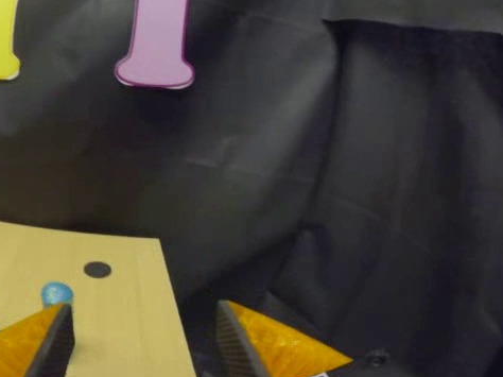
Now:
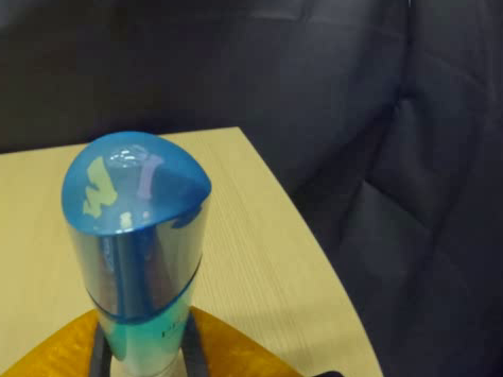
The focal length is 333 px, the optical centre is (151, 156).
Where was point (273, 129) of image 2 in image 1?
[184, 244]
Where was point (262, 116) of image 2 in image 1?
[178, 233]
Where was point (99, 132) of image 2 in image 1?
[59, 222]
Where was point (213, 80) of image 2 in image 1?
[146, 202]
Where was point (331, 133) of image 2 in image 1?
[236, 250]
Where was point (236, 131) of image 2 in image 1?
[155, 241]
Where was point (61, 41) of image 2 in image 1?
[45, 155]
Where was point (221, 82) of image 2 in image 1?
[151, 204]
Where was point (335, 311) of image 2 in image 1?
[176, 365]
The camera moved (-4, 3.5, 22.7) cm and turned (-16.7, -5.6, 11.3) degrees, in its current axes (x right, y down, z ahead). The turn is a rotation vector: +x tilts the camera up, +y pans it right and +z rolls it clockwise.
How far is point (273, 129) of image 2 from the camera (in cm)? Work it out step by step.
In image 1: (184, 244)
Lens distortion: too large to triangulate
Estimated depth ≈ 60.9 cm
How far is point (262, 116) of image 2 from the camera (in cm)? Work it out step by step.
In image 1: (178, 233)
Lens distortion: too large to triangulate
Estimated depth ≈ 59.0 cm
